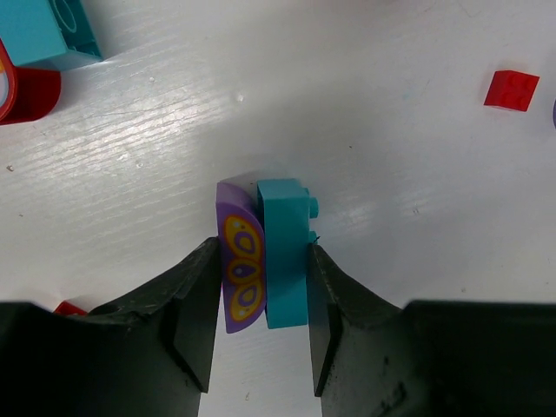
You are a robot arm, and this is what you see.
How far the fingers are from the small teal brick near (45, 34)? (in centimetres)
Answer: 11 cm
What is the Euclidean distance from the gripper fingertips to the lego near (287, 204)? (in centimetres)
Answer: 3 cm
